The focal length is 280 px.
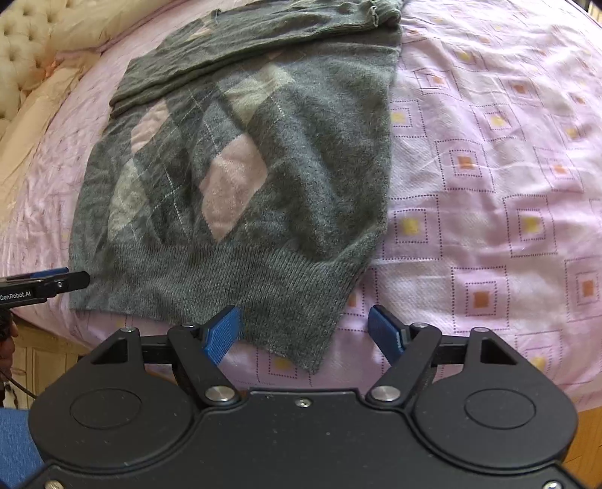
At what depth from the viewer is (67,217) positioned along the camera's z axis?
281mm

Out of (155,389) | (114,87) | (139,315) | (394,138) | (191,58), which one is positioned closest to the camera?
(155,389)

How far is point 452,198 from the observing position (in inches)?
6.15

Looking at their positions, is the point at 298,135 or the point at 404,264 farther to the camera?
the point at 298,135

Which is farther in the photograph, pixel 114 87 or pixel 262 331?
pixel 114 87

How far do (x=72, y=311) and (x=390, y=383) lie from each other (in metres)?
0.34

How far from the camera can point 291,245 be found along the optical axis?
175 millimetres

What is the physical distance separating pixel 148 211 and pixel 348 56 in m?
0.23

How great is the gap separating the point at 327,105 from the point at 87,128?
0.44 metres

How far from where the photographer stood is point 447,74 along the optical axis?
0.611 ft

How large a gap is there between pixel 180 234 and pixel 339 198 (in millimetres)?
126

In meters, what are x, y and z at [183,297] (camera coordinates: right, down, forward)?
(-0.090, 0.037, 0.193)

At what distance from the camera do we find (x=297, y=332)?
0.16 metres

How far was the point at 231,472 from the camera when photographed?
35 mm

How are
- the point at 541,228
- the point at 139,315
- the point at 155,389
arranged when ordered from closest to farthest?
the point at 155,389, the point at 541,228, the point at 139,315

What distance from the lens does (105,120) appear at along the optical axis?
328 mm

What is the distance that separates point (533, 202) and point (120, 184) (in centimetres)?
35.8

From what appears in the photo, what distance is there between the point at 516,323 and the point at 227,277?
0.613ft

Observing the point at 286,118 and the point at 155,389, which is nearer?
the point at 155,389

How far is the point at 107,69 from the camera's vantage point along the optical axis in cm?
46.9

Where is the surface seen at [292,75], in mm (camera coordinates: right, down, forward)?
(-11, -154, 219)

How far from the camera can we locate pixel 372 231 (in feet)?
0.53

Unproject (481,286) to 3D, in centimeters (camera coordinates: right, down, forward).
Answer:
(10.2, 2.3, 13.9)
